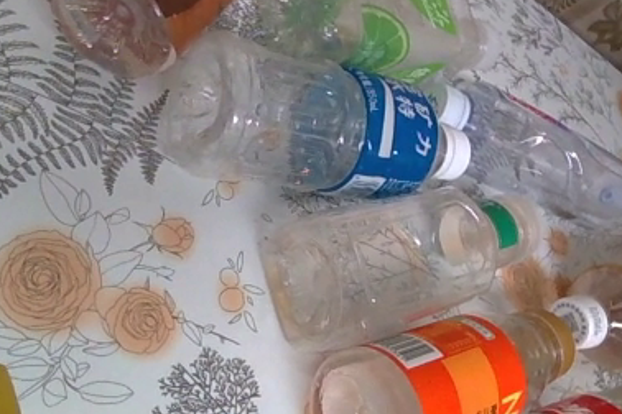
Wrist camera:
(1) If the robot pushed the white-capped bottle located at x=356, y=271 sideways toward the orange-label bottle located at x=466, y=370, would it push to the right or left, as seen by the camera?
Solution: right
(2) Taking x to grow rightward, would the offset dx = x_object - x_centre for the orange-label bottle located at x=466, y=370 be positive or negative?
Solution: positive
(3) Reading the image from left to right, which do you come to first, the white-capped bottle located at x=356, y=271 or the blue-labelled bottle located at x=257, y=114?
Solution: the blue-labelled bottle
